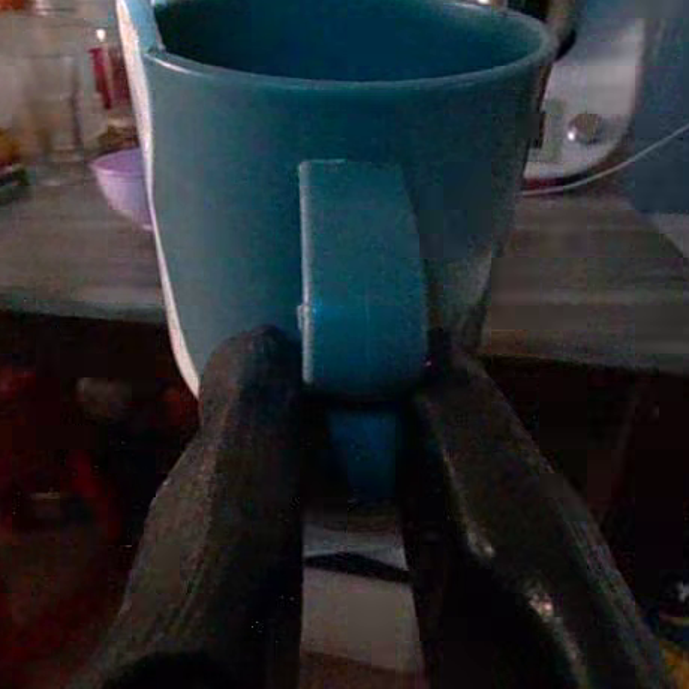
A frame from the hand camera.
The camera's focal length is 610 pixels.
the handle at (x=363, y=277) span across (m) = 0.015
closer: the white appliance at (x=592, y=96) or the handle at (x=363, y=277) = handle
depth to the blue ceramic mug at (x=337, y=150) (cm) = 8.2
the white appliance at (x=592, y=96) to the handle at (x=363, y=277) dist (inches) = 27.5
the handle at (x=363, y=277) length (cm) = 3.2
